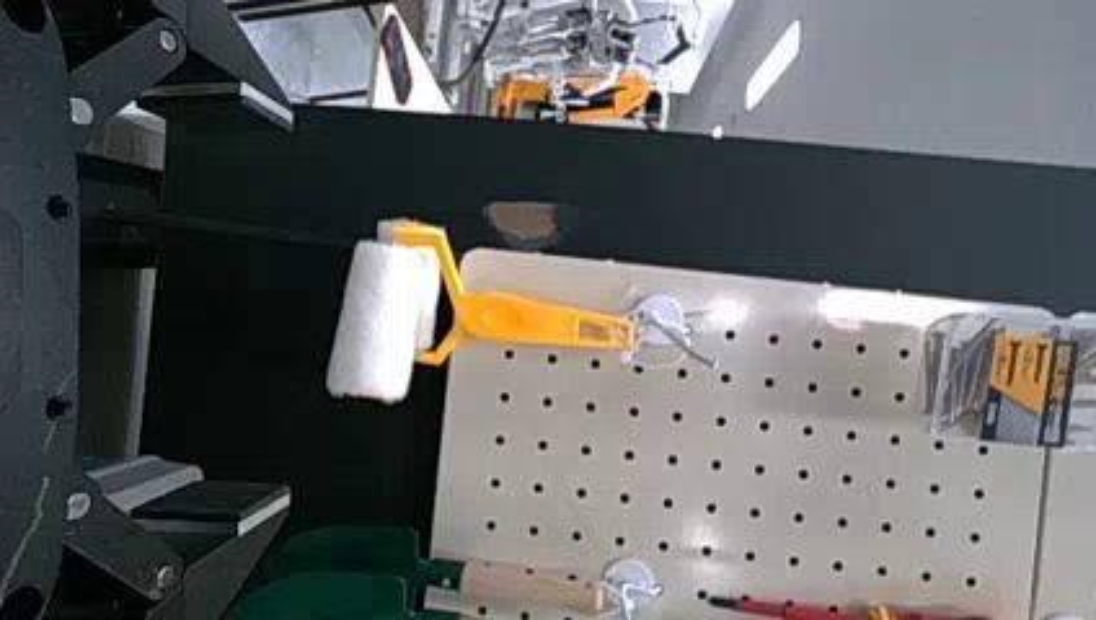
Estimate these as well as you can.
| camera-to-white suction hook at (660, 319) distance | 37.0 centimeters |
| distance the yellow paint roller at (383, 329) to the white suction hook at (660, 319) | 17.9 centimeters |
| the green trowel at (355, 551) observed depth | 35.3 centimeters |
